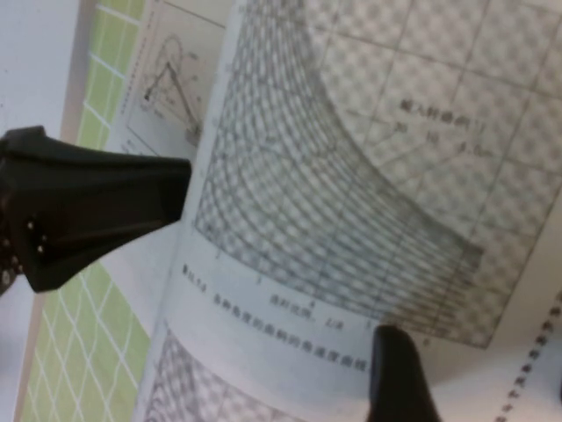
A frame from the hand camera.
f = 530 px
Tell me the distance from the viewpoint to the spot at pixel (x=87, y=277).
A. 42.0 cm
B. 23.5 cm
A
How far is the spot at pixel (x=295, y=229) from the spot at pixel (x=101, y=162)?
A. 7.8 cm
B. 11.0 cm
B
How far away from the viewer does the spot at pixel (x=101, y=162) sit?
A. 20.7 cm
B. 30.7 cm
A
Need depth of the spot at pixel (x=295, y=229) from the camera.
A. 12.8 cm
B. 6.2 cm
A
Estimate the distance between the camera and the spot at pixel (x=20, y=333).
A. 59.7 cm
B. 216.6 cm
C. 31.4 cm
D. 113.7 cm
A
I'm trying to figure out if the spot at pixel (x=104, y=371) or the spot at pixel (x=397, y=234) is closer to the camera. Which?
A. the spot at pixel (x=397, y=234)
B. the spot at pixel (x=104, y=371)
A
